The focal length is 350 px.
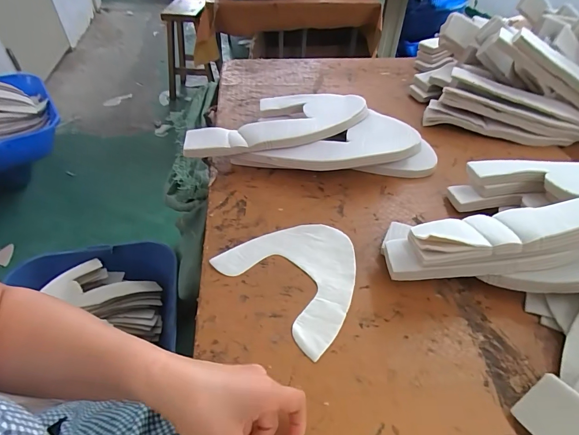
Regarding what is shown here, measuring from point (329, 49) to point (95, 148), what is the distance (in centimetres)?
121.8

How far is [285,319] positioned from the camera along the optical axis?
417 mm

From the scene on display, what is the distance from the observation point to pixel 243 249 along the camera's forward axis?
0.48 m

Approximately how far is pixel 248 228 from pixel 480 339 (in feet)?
1.09

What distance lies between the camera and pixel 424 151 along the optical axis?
2.037ft

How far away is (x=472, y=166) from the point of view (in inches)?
21.43

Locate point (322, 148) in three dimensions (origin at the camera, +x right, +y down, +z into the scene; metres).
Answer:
(0.055, -0.118, 0.587)

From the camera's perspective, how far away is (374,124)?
0.63 meters

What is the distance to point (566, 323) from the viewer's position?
0.40 meters

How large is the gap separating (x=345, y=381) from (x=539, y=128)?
2.072ft

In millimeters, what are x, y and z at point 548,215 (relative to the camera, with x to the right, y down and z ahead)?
(323, -2, 426)

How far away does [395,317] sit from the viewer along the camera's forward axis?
0.42 meters

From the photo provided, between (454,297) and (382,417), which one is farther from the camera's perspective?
(454,297)

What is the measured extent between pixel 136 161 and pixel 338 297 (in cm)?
154.9

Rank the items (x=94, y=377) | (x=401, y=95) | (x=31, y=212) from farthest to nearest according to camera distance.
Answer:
(x=31, y=212)
(x=401, y=95)
(x=94, y=377)

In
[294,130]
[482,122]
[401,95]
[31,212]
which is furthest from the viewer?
[31,212]

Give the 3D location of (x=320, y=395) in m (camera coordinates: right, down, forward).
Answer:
(0.032, 0.184, 0.359)

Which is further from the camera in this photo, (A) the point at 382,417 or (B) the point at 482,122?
(B) the point at 482,122

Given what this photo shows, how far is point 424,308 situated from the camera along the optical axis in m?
0.43

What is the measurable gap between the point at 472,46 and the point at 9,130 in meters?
1.48

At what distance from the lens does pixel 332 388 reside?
363mm

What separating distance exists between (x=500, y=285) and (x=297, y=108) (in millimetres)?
465

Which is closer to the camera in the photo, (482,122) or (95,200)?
(482,122)
